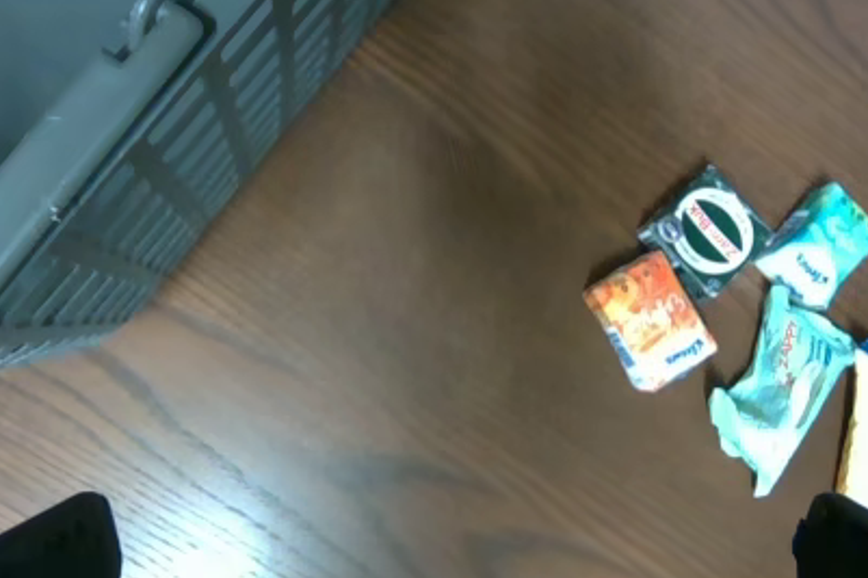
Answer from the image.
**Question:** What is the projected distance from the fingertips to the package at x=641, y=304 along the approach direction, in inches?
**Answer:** 12.3 inches

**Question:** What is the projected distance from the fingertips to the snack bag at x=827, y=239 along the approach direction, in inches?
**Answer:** 13.7 inches

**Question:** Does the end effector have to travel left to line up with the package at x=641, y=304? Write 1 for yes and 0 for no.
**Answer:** 0

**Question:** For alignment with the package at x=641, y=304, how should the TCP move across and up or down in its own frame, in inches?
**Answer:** 4.6 inches right and 5.0 inches down

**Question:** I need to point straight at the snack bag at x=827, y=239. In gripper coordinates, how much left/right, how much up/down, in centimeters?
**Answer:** 24.3 centimeters right and 9.9 centimeters down

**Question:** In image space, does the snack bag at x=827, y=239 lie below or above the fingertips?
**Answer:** above

